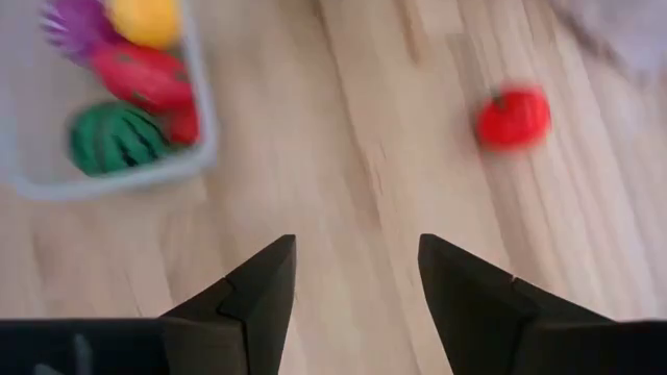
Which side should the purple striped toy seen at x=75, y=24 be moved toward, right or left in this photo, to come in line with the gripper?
right
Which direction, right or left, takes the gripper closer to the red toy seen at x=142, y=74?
left
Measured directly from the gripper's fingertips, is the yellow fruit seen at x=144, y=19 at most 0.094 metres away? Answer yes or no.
no
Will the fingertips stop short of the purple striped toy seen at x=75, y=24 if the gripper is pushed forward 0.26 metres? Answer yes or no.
no
